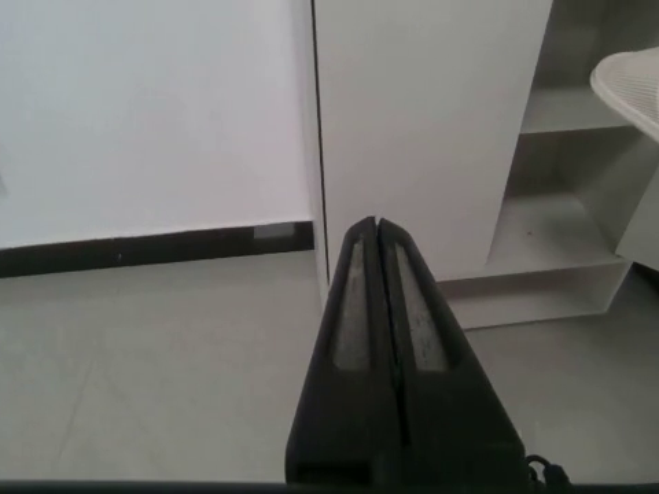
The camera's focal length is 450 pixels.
**Question:** How far into the scene is the spot at pixel column 18, row 126, counting from the camera? Use centimetres.
**Answer:** 72.0

**Question:** Quick one: depth of the spot at pixel column 159, row 121? Use centimetres.
**Answer:** 73.9

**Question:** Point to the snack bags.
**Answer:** Snack bags not visible

